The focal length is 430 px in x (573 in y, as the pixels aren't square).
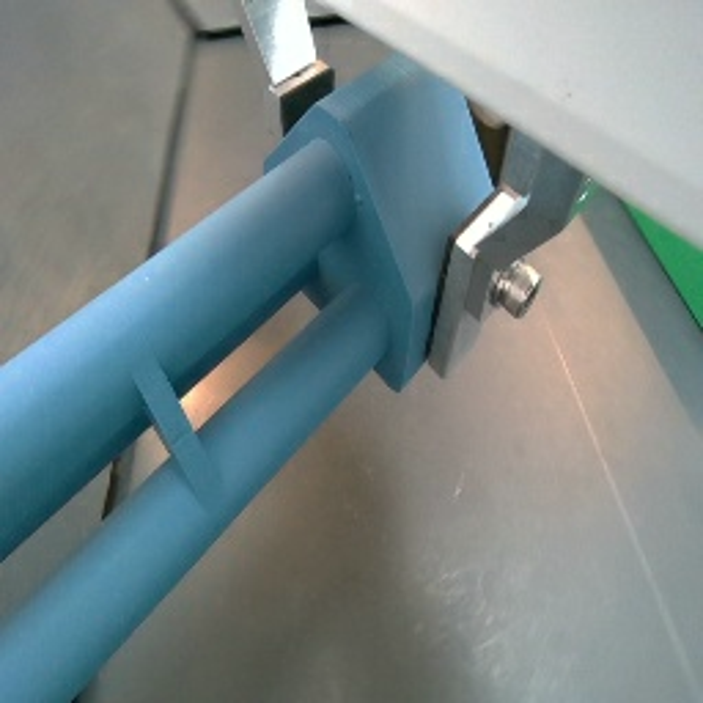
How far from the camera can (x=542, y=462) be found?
0.715 ft

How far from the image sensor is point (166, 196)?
13.23 inches

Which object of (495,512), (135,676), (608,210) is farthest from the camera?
(608,210)

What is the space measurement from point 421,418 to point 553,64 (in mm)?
183

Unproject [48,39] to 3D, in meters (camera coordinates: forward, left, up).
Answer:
(0.305, 0.211, 0.169)

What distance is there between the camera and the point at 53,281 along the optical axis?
23.4 cm

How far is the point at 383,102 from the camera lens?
0.375 ft

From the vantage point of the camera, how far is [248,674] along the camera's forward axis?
179mm

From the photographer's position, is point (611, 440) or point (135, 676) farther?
point (611, 440)

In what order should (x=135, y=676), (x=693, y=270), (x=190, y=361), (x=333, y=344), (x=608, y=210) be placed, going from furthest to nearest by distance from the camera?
1. (x=608, y=210)
2. (x=693, y=270)
3. (x=135, y=676)
4. (x=333, y=344)
5. (x=190, y=361)

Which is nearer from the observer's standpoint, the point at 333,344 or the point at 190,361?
the point at 190,361

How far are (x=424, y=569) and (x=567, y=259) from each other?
7.37 inches

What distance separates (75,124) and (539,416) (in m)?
0.33

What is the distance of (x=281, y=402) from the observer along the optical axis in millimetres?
110

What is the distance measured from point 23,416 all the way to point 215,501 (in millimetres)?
40

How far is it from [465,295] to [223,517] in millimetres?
74

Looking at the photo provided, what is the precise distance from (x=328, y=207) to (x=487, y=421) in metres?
0.15

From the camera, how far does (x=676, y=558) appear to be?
0.19 metres

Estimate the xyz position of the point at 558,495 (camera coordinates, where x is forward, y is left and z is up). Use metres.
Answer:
(0.210, -0.106, -0.052)

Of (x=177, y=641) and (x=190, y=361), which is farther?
(x=177, y=641)

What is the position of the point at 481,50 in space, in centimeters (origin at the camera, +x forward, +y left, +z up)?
(6.5, -2.1, 3.5)

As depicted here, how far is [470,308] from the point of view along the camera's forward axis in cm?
11.7

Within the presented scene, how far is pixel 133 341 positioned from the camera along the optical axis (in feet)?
0.29
